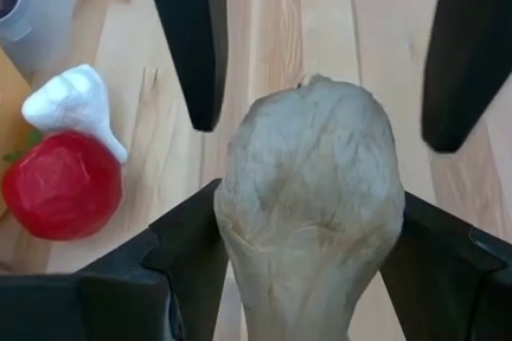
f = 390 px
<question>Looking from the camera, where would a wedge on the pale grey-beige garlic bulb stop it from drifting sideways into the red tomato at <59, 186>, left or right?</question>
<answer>left</answer>
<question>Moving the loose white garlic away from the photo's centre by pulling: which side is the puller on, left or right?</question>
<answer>left</answer>
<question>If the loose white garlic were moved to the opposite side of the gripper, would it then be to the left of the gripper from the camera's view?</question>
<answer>no</answer>
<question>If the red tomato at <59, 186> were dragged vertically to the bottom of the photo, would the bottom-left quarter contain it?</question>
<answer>yes</answer>
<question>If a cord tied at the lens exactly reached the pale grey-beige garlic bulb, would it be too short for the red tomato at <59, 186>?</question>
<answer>yes</answer>
